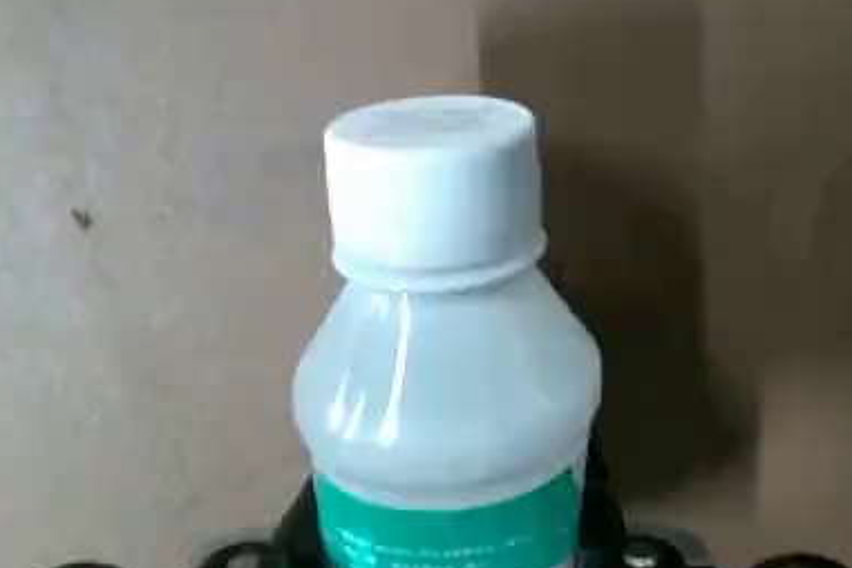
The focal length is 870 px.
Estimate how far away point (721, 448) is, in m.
0.160
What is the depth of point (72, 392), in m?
0.169
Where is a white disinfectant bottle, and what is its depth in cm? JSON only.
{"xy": [448, 376], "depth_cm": 10.7}
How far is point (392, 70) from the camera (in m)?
0.140
